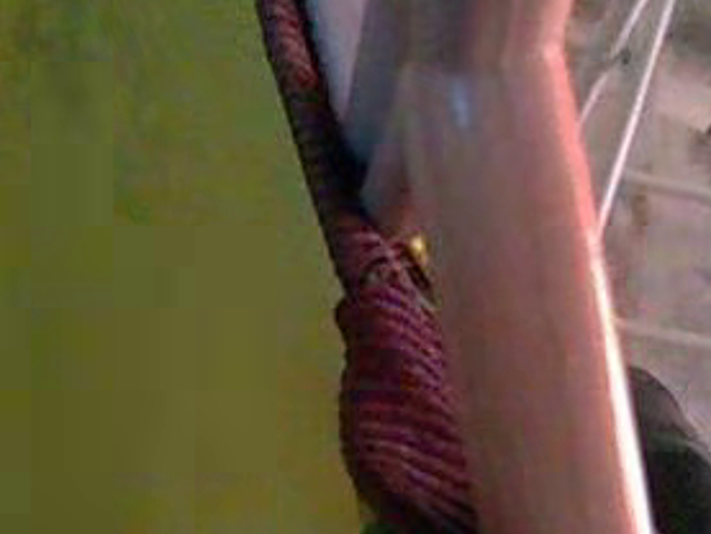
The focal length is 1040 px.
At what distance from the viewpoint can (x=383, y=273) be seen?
0.218ft

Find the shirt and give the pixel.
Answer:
(109,299)

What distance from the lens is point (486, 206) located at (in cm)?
5.6

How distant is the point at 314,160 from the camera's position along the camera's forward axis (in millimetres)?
73

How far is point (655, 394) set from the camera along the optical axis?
0.07 metres

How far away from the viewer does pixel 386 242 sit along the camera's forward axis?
6.8 cm

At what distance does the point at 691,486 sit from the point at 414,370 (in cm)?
2.1

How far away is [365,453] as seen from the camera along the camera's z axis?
0.211 feet

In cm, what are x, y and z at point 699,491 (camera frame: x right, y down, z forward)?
(2.3, 1.5, 6.8)

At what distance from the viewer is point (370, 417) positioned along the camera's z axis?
0.210 ft

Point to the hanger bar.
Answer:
(494,250)

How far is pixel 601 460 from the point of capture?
0.06 m

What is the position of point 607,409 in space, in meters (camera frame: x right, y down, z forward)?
(0.014, 0.008, 0.055)
